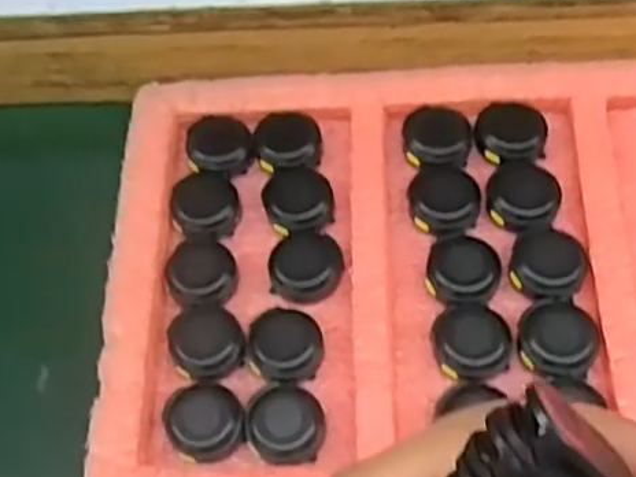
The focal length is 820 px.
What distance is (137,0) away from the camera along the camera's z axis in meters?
0.353

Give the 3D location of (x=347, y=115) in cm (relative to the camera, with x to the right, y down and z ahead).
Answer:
(1.3, -5.4, 36.8)

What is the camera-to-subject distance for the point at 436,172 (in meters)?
0.354

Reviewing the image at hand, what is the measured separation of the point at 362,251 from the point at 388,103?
7.5 cm

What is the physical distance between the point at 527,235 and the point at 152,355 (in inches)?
6.23

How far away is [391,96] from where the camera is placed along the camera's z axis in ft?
1.217

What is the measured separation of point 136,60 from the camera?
1.242ft

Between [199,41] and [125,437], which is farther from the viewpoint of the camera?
[199,41]

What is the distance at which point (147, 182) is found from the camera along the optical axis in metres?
0.353

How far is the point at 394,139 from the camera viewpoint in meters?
0.369

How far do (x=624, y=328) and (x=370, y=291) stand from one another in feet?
0.319

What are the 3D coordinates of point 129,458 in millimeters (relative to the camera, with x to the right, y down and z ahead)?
(-70, 81, 300)

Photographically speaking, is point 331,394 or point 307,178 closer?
point 331,394

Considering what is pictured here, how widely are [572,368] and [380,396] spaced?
73mm

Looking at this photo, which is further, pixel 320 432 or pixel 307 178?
pixel 307 178

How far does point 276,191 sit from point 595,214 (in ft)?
0.434

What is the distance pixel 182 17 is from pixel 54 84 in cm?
7.9

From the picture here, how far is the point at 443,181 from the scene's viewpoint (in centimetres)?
35.1

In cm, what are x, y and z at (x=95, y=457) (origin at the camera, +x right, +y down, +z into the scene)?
(-8.2, 8.0, 29.9)

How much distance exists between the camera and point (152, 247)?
342 millimetres

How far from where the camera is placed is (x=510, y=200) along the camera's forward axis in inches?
13.65
